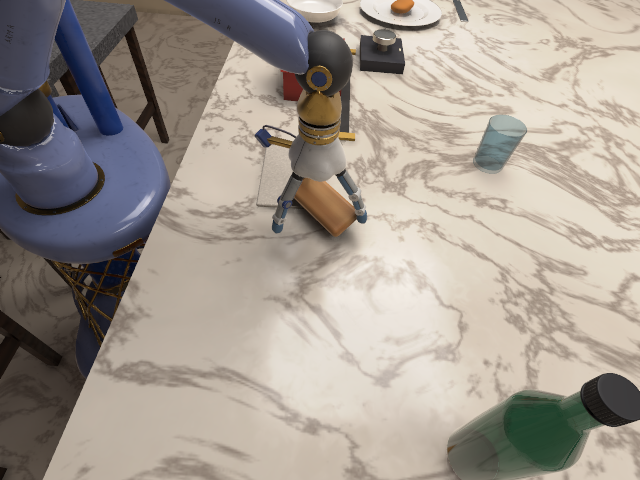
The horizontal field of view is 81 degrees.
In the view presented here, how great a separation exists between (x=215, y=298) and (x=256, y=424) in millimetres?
197

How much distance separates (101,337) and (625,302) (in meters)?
1.33

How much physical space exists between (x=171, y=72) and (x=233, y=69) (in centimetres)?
197.3

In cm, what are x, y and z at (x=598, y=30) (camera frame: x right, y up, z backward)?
(96.3, 72.5, -129.4)

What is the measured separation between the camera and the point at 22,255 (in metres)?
1.66

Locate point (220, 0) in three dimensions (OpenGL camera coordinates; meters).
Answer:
(-0.105, 0.253, -0.396)

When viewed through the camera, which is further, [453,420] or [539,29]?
[539,29]

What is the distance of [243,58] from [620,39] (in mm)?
1255

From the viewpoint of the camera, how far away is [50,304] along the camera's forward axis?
1.52m

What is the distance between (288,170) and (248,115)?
0.721 feet

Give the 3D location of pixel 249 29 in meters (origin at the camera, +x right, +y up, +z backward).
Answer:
(-0.078, 0.232, -0.413)

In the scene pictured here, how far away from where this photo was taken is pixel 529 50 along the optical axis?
1.17 metres

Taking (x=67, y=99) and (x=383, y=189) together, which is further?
(x=67, y=99)

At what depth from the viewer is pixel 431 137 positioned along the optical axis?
869 millimetres

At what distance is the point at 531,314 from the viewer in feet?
1.96

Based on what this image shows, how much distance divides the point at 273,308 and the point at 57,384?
1225 millimetres

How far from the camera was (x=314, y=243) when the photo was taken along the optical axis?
0.66m

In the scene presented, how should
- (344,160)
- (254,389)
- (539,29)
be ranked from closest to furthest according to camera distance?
1. (254,389)
2. (344,160)
3. (539,29)

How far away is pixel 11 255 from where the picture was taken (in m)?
1.66

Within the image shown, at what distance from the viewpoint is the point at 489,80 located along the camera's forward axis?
3.424 ft

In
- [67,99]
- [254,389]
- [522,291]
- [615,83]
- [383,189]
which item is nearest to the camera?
[254,389]

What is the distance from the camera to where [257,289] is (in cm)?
59.9

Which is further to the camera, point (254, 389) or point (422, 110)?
point (422, 110)
